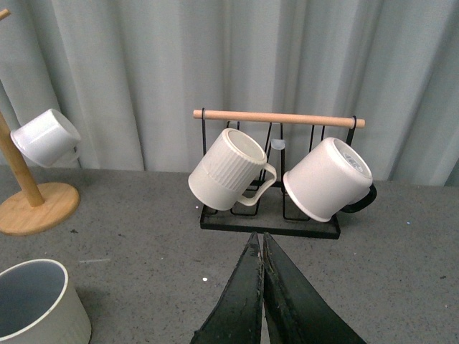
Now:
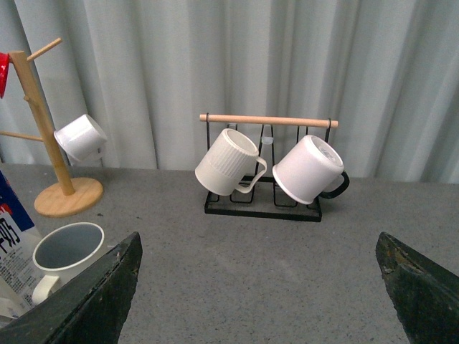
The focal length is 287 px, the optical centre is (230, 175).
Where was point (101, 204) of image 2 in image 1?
[76, 217]
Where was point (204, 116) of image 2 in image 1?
[199, 112]
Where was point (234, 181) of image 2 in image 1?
[236, 194]
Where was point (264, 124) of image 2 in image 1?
[272, 122]
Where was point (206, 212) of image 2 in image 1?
[202, 227]
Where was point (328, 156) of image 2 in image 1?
[354, 165]
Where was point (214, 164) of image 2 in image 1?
[211, 174]
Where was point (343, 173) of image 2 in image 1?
[372, 185]
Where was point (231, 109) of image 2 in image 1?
[230, 102]
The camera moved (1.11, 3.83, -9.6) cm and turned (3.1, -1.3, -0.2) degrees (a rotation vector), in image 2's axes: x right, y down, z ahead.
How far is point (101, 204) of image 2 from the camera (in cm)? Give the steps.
Same point in image 1: (76, 217)
Lens distortion: small
With the camera's turn undone = (76, 217) rotated by (-3.1, 1.3, 0.2) degrees = (83, 232)
Parallax in y = 232 - 204 = 28 px
Pixels from centre = 232 - 175 = 57 px
Depth = (focal length × move down - pixels from centre × move ahead) / parallax = (287 × 3.83 - 57 × (-9.6)) / 28 = (1099.21 - (-547.2)) / 28 = 1646.41 / 28 = 58.8 cm
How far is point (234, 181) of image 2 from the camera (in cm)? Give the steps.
Same point in image 1: (236, 194)
Lens distortion: small
With the camera's turn undone = (236, 194) rotated by (-3.1, 1.3, 0.2) degrees = (242, 210)
Parallax in y = 210 - 181 = 29 px
Pixels from centre = 210 - 175 = 35 px
Depth = (focal length × move down - pixels from centre × move ahead) / parallax = (287 × 3.83 - 35 × (-9.6)) / 29 = (1099.21 - (-336)) / 29 = 1435.21 / 29 = 49.5 cm
